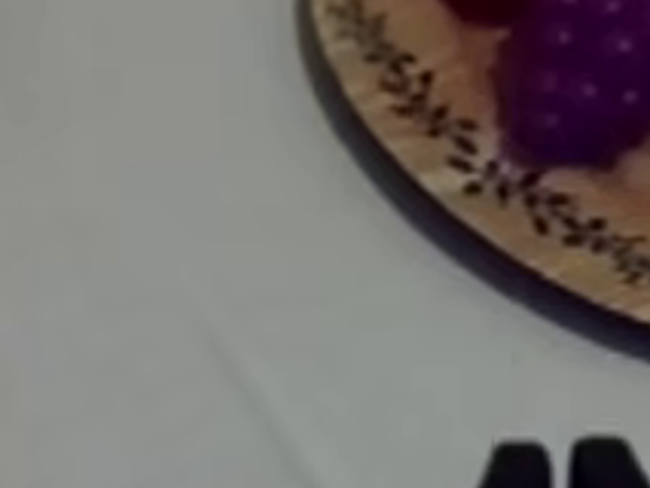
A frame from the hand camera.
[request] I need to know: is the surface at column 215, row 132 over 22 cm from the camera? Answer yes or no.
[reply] yes
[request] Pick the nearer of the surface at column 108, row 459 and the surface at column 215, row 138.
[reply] the surface at column 108, row 459
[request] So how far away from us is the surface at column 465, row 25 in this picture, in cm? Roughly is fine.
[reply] ~43 cm
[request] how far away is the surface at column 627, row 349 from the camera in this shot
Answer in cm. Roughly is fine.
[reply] ~35 cm
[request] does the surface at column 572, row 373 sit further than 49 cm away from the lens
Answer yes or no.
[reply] no
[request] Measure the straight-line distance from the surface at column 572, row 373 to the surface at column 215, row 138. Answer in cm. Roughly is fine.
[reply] ~14 cm
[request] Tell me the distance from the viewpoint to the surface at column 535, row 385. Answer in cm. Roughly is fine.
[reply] ~34 cm
